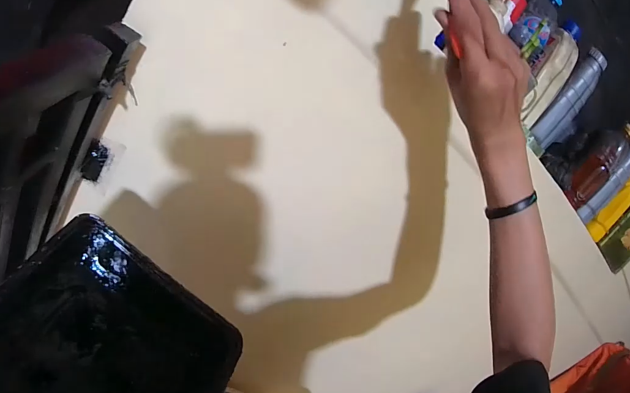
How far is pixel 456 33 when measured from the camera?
0.29 metres

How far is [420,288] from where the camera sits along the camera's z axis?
0.67 meters

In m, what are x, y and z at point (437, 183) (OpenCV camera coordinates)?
(0.187, -0.015, 0.552)

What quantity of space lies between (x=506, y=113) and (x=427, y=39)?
164 millimetres

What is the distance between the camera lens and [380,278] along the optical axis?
66.2cm

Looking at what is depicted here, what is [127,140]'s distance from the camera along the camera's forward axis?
51.7 centimetres

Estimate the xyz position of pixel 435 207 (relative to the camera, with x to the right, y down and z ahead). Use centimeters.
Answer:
(19.2, 2.1, 57.6)

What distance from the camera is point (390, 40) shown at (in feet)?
1.40

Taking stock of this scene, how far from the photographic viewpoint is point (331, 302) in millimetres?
700

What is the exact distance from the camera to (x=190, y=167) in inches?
21.60

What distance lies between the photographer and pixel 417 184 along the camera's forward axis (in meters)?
0.56

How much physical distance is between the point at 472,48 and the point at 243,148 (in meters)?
0.35

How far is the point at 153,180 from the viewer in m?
0.56

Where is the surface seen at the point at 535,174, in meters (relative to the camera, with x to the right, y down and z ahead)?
(0.347, -0.018, 0.512)

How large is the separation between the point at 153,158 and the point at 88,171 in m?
0.13

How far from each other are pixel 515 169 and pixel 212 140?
0.40 meters
